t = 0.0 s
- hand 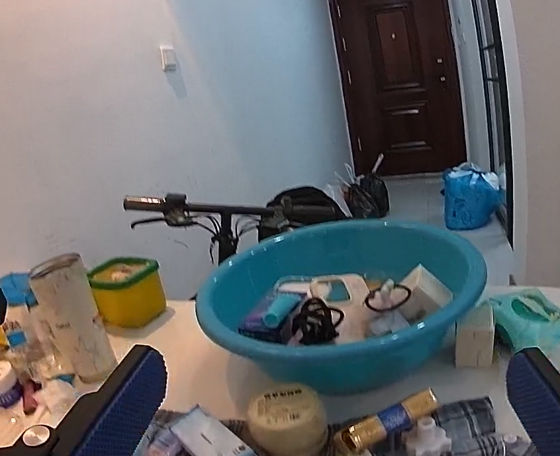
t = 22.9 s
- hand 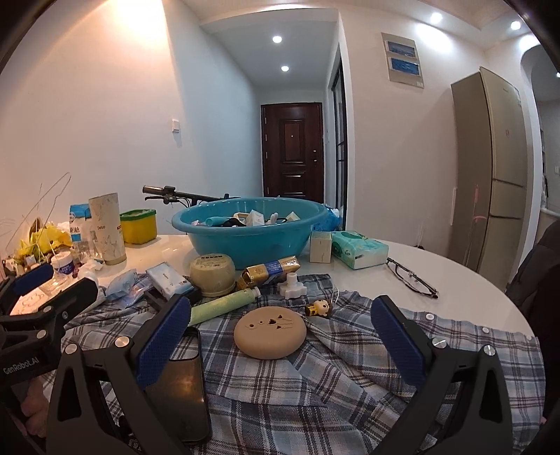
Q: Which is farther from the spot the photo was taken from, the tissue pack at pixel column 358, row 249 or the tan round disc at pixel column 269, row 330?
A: The tissue pack
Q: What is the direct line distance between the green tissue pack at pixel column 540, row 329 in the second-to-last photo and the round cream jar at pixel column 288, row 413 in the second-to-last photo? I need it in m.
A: Approx. 0.27 metres
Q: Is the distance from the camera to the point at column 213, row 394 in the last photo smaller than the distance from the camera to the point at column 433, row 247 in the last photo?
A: Yes
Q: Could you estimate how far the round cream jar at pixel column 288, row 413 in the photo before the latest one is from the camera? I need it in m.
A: Approx. 0.33 metres
